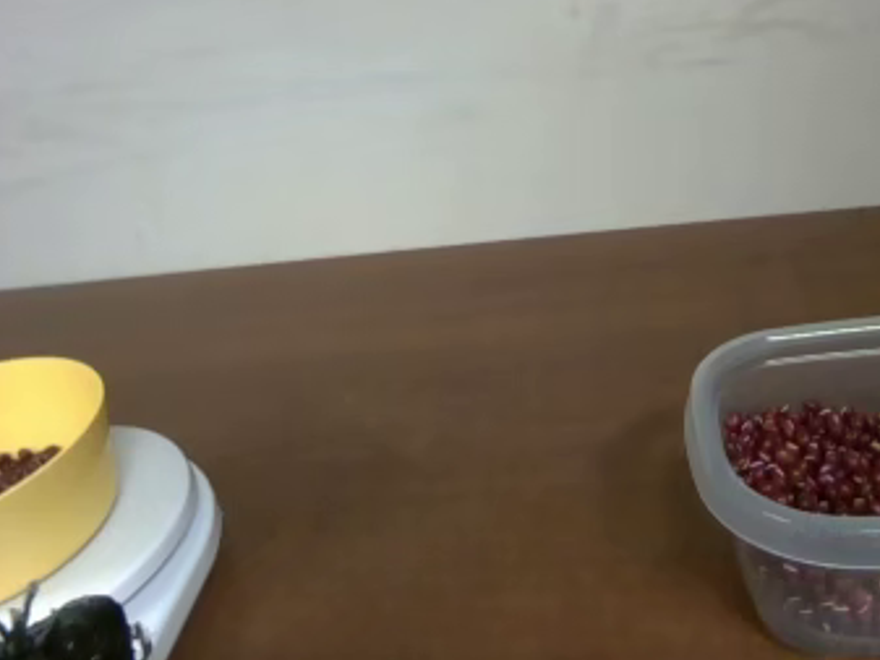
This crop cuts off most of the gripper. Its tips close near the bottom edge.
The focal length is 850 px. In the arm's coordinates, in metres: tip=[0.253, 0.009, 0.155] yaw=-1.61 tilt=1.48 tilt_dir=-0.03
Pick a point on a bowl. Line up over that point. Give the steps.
Bowl: pixel (22, 403)
Going straight down, the gripper lands: below the image
Error right in the image: about -0.242 m
Error up in the image: about 0.235 m
Image right, in the arm's axes = (cos(yaw), sin(yaw)) = (cos(-1.61), sin(-1.61)) = (-0.039, -0.999)
Image up, in the arm's axes = (-sin(yaw), cos(yaw)) = (0.999, -0.039)
Move = error right * image right + error up * image up = -0.242 * (-0.039, -0.999) + 0.235 * (0.999, -0.039) = (0.244, 0.233) m
Goal = tip + move = (0.253, 0.009) + (0.244, 0.233) = (0.497, 0.242) m
Distance to move = sqrt(0.244^2 + 0.233^2) = 0.337 m
Lined up already (within 0.02 m)? 0.337 >= 0.02, so no
